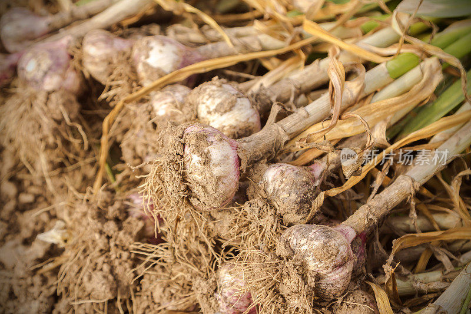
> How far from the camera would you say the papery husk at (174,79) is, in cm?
32.6 centimetres
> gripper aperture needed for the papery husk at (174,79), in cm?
0.7 centimetres
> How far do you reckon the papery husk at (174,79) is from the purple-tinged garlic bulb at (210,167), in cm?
10.8 centimetres
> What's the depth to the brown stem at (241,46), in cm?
35.7 centimetres
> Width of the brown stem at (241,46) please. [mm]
11 millimetres
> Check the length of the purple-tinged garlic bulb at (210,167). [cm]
4.7 centimetres
